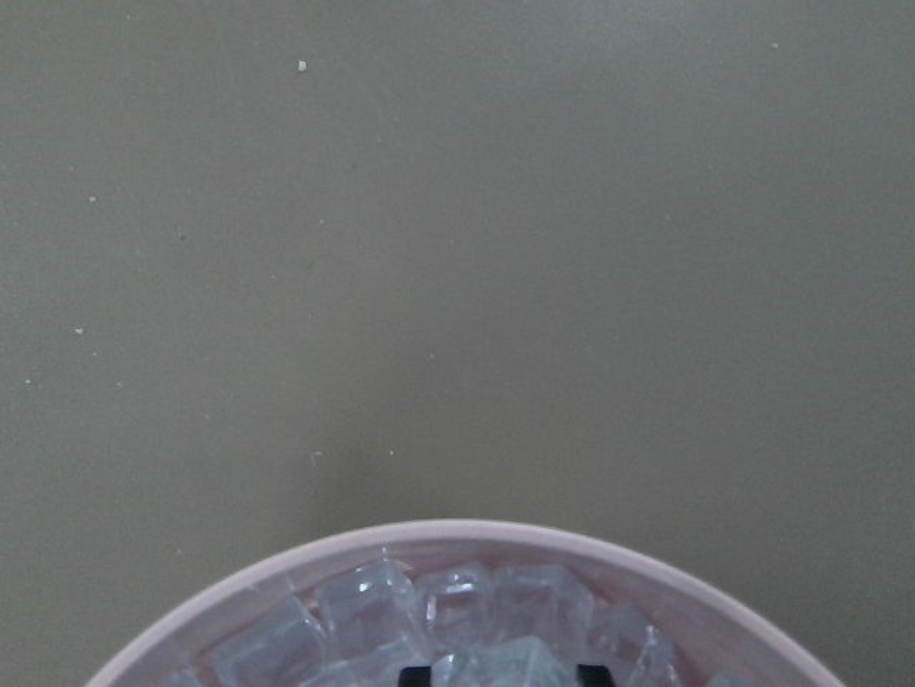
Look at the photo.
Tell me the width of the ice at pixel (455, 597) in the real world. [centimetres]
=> 1.8 cm.
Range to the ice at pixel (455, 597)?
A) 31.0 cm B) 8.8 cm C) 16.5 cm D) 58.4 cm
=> C) 16.5 cm
